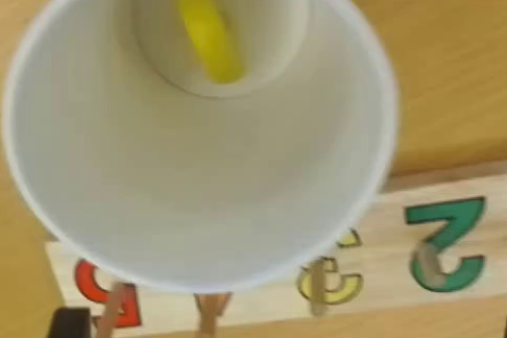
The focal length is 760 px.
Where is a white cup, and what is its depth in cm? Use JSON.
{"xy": [202, 175], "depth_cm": 22.9}
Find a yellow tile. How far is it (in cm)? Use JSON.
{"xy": [207, 23], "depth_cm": 24.5}
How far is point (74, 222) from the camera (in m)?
0.20
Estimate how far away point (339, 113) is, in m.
0.20
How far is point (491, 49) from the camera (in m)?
0.26
